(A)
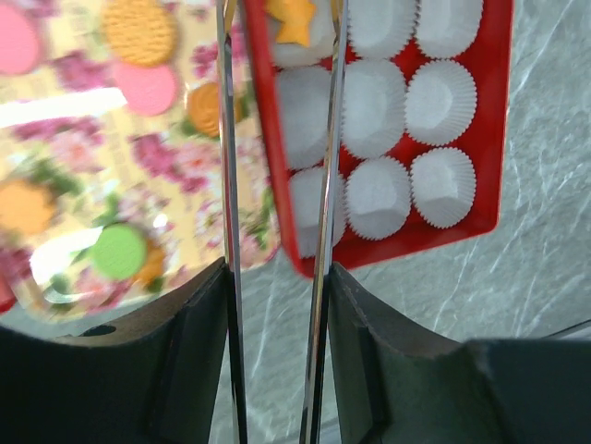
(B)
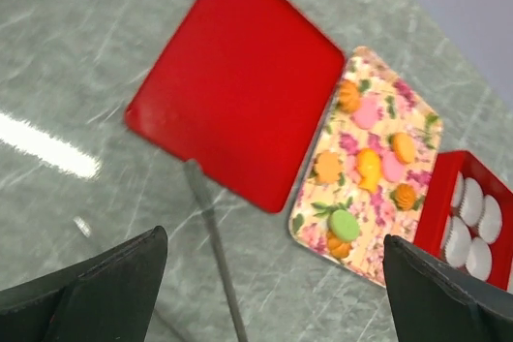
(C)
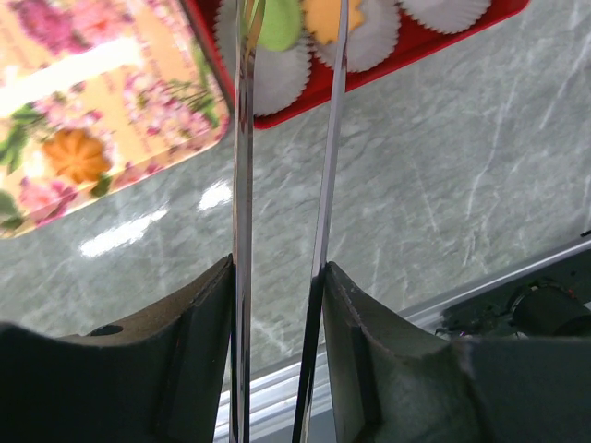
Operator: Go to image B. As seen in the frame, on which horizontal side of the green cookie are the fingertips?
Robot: left
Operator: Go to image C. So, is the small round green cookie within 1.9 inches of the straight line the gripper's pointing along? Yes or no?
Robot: yes
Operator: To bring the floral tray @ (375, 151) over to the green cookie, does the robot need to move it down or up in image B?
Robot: down
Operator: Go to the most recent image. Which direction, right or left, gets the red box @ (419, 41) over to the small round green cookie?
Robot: left
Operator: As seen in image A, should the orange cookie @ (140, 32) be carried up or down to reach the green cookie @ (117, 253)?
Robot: down
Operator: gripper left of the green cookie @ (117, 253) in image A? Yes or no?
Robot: no
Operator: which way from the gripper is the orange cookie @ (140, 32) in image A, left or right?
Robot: left
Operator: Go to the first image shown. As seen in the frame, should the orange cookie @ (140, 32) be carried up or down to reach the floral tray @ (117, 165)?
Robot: down
